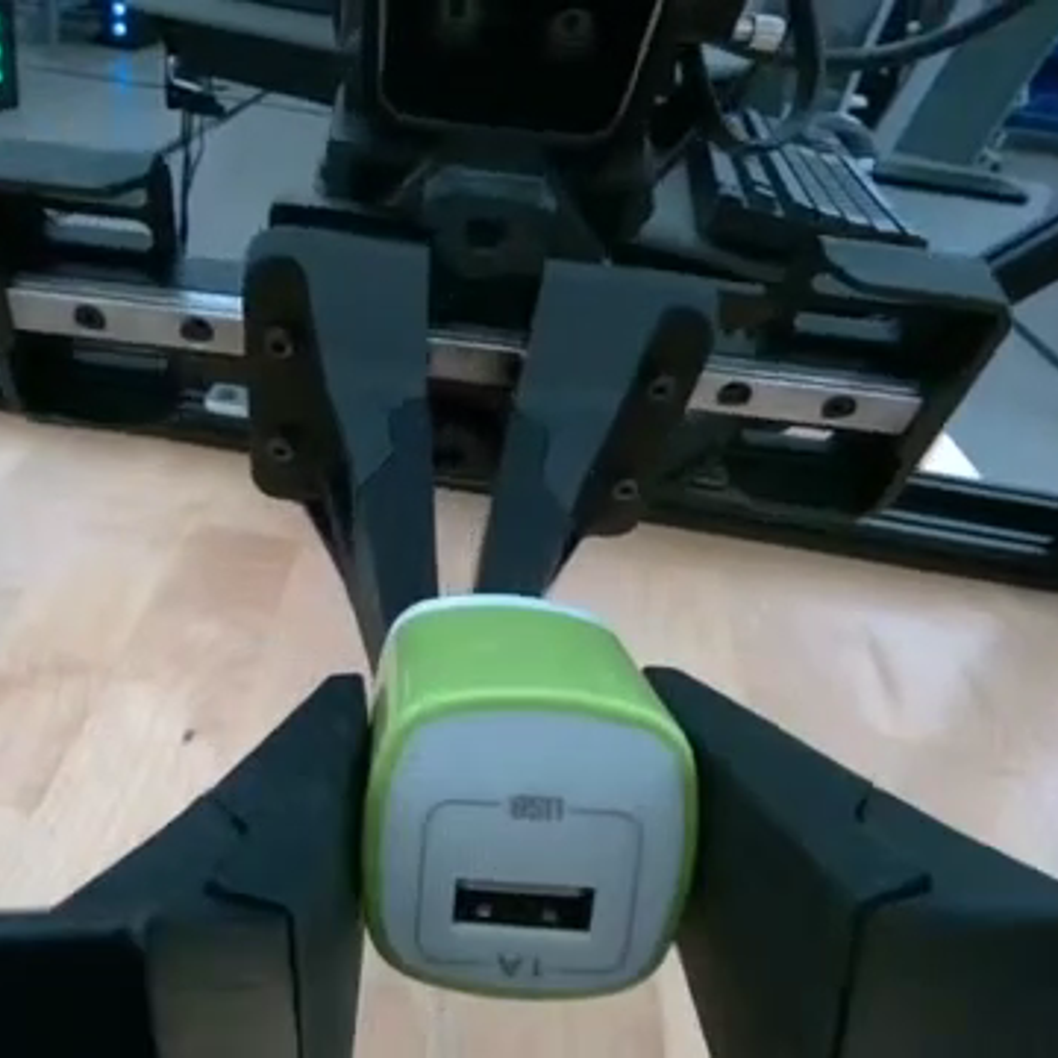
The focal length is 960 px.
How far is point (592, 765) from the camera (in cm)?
7.9
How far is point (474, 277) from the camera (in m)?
0.178
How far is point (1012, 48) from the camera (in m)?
1.227
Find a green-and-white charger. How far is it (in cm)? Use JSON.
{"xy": [530, 803], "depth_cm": 8.0}
